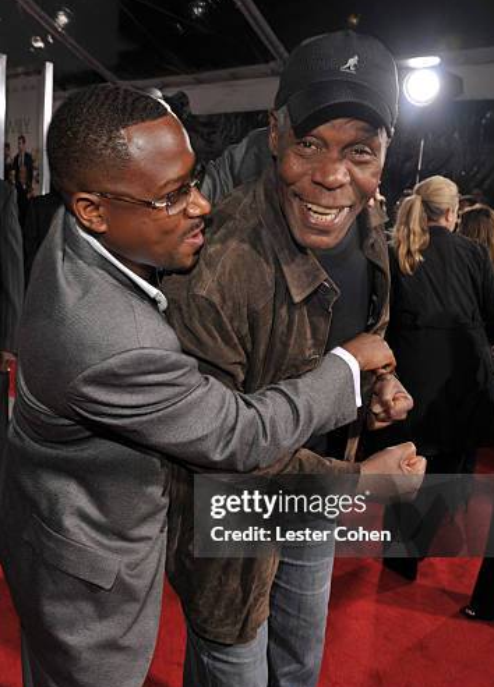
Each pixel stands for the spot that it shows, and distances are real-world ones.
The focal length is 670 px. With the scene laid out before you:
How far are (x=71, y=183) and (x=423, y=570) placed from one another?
282 cm

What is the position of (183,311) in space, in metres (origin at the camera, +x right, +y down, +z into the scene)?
(-0.12, -0.06, 1.25)

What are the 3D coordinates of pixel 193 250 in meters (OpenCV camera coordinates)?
(-0.10, -0.17, 1.24)

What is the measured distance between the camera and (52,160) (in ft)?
3.77

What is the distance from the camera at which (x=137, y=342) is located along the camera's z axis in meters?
1.05

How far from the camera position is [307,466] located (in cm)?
132

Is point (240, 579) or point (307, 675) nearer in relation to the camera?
point (240, 579)

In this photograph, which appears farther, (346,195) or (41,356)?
(346,195)

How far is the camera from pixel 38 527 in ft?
4.07

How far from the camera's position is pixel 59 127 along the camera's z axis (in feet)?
3.66

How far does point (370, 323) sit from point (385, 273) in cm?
13

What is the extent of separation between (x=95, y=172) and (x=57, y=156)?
0.08 meters

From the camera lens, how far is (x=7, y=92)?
5556 millimetres

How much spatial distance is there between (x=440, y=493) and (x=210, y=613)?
2403mm

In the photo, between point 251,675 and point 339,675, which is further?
point 339,675

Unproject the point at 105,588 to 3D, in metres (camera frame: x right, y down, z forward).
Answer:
(-0.26, 0.46, 1.23)

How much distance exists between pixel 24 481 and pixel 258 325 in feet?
1.77

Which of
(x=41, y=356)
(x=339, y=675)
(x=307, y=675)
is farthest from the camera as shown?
(x=339, y=675)

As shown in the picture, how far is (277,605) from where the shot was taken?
5.49 ft

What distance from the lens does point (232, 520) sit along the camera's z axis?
137cm

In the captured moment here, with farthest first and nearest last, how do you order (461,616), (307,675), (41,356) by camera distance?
(461,616)
(307,675)
(41,356)

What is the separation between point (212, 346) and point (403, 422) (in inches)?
83.8

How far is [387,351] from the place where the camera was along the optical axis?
1.36 meters
